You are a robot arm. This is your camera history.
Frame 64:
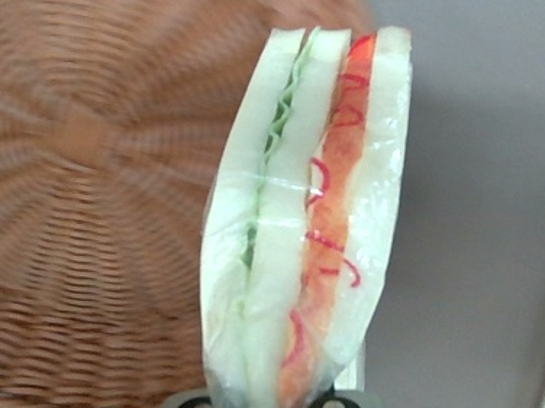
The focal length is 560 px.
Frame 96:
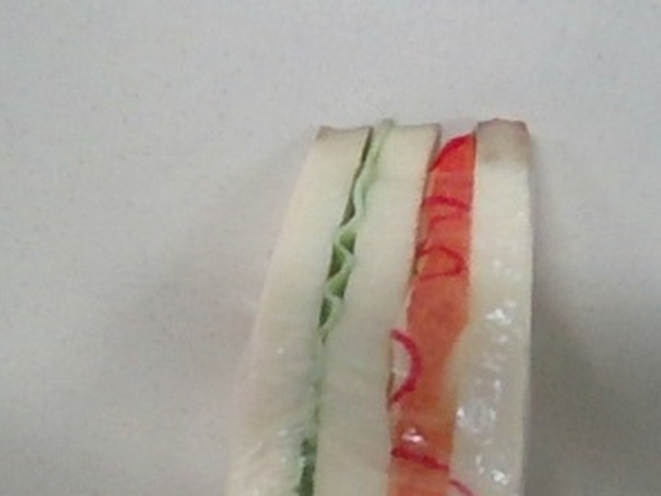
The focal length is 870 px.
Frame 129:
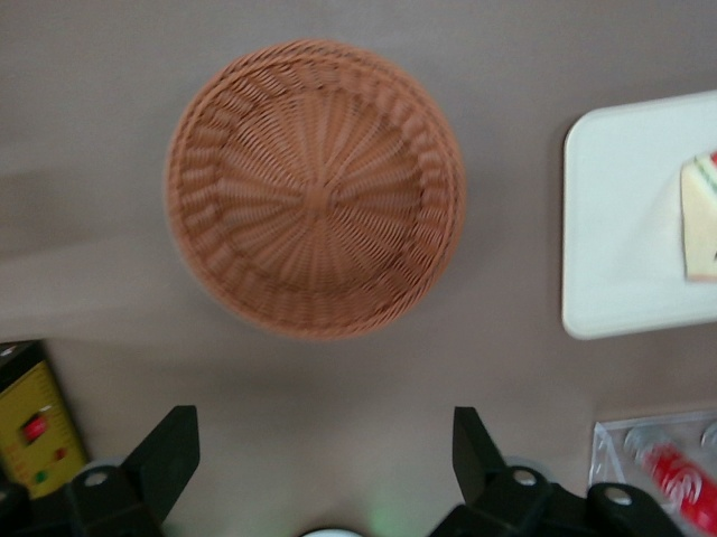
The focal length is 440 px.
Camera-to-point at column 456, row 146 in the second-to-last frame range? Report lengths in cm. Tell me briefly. 18.3 centimeters.
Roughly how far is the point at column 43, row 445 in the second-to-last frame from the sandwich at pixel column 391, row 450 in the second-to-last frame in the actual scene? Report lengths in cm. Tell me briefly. Estimated: 12.0 centimeters.
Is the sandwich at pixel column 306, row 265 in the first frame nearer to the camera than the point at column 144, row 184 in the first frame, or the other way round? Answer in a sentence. That would be the sandwich at pixel column 306, row 265 in the first frame.
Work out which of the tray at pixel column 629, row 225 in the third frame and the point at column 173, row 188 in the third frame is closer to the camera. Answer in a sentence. The point at column 173, row 188 in the third frame is the nearer one.
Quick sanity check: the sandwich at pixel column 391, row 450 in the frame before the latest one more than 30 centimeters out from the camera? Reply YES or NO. NO
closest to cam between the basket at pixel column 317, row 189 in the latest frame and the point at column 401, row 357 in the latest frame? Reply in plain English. The basket at pixel column 317, row 189 in the latest frame.
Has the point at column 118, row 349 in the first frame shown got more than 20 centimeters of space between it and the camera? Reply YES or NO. YES
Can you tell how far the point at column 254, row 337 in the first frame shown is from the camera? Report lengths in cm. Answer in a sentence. Its depth is about 12.5 centimeters.
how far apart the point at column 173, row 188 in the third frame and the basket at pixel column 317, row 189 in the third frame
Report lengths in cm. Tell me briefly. Somewhere around 14.1 centimeters.
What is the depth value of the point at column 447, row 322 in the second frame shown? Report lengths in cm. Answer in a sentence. I'd estimate 14.5 centimeters.
